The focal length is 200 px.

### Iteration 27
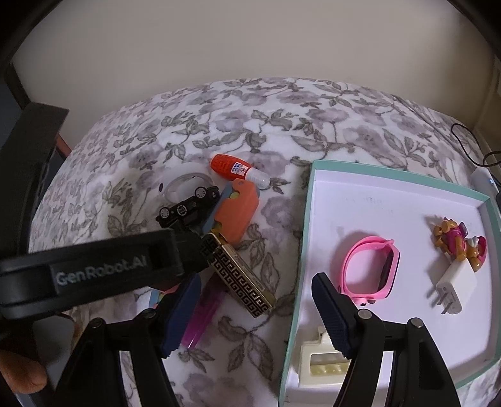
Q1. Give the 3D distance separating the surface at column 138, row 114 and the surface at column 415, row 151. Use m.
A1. Just about 0.619 m.

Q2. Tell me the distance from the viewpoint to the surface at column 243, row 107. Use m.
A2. That's 0.325 m.

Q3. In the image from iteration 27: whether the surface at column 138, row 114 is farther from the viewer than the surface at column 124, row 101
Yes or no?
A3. no

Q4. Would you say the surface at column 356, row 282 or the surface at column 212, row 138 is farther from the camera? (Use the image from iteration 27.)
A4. The surface at column 212, row 138 is the farther one.


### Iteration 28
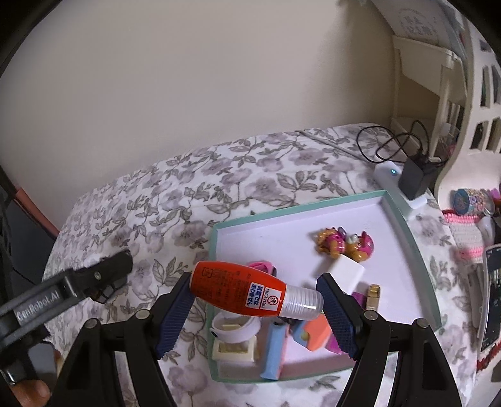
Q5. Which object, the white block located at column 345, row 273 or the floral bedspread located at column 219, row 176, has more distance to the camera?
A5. The floral bedspread is the more distant one.

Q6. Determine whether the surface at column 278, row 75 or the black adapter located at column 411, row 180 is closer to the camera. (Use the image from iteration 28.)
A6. The black adapter located at column 411, row 180, it seems.

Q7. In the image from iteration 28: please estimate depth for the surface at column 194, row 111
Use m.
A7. Close to 0.488 m.

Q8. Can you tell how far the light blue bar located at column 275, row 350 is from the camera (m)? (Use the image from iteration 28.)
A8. 0.158 m.

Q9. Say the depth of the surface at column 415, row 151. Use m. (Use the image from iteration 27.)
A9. 0.207 m.

